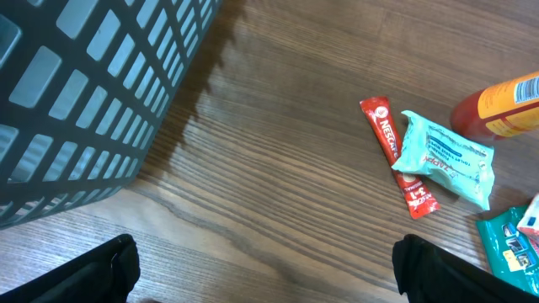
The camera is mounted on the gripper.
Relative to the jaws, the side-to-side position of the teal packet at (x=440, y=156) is 190 mm right.
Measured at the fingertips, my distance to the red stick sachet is 285 mm.
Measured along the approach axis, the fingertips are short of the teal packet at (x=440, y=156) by 200 mm.
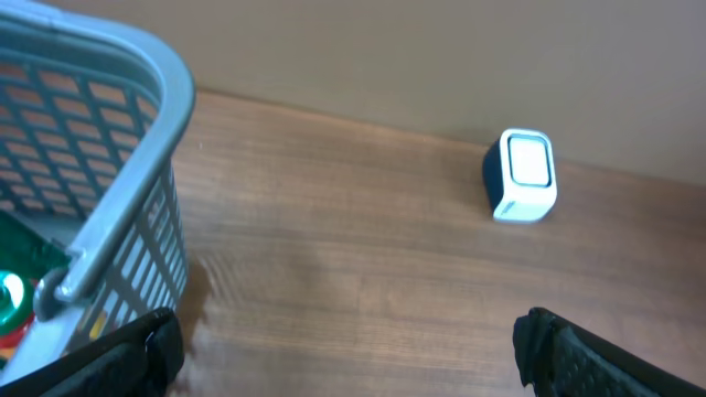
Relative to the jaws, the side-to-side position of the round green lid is 279 mm left.
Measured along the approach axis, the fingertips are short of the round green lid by 152 mm.
